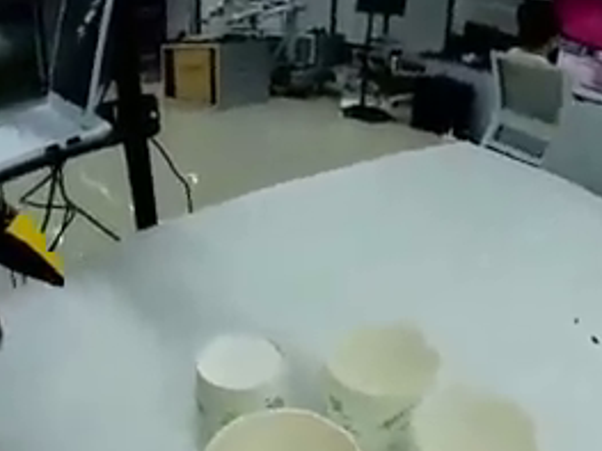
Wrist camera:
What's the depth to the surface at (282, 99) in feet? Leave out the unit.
17.5

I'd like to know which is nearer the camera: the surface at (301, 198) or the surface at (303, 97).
surface at (301, 198)

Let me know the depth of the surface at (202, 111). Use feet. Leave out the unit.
15.5

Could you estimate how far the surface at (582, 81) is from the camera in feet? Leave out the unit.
8.0

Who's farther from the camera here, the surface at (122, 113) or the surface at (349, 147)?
surface at (349, 147)

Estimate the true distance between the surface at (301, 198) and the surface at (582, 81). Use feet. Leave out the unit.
8.3

